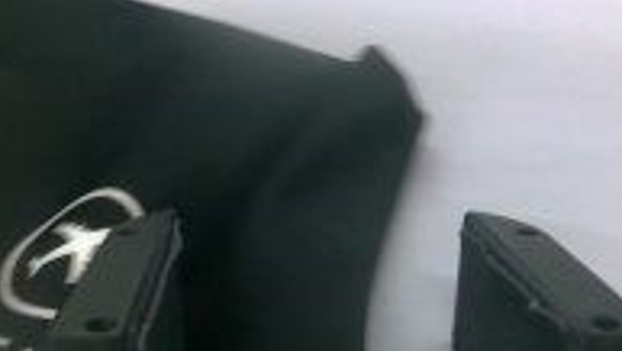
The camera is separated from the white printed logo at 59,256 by 11.2 cm.
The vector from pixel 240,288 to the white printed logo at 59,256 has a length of 3.4 cm.
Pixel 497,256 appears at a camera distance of 8.8 cm.
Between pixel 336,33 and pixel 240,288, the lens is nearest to pixel 240,288.
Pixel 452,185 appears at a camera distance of 11.5 cm.
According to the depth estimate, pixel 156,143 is 12.3 cm from the camera.
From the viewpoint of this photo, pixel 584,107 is 13.4 cm away.
